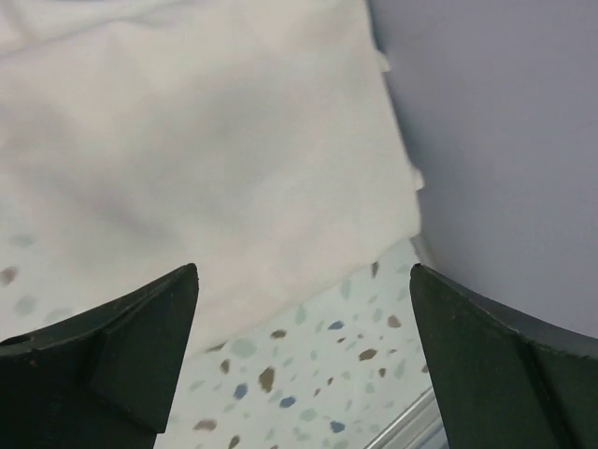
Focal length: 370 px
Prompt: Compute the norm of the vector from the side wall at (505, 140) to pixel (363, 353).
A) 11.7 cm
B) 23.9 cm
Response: B) 23.9 cm

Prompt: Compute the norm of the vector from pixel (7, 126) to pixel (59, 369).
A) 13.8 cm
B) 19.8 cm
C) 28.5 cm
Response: B) 19.8 cm

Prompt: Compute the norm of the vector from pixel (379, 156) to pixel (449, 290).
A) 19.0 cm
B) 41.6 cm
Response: A) 19.0 cm

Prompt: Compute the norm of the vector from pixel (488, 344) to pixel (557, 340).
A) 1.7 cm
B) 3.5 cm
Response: A) 1.7 cm

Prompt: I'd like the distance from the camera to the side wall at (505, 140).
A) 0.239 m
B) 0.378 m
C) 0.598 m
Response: A) 0.239 m

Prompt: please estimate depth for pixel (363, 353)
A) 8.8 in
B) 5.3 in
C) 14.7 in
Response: C) 14.7 in

